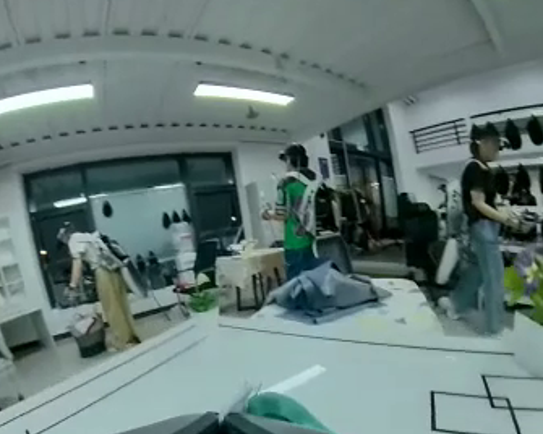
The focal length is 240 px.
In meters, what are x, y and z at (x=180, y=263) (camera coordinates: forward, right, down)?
(3.324, -1.300, 0.627)

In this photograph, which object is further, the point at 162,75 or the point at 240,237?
the point at 240,237

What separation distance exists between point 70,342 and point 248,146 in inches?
168.26

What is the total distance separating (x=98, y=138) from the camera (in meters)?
3.20

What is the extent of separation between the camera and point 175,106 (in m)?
3.29

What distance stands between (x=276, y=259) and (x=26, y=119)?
11.557 ft

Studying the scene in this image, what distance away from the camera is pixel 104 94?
2.49 metres

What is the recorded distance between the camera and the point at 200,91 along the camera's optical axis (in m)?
2.50

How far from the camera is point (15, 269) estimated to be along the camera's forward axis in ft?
6.88

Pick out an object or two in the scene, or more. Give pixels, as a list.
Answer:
- green pouch (277, 412)

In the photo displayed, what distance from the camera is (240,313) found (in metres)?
2.84

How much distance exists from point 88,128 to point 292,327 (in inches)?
154.85

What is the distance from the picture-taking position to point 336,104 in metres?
4.01

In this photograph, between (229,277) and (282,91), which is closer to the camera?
(229,277)

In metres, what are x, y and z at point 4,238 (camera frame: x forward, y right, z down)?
(2.045, -3.323, -0.002)

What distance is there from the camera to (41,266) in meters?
2.64

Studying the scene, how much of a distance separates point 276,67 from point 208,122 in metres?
1.65

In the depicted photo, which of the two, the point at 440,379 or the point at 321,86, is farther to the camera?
the point at 321,86
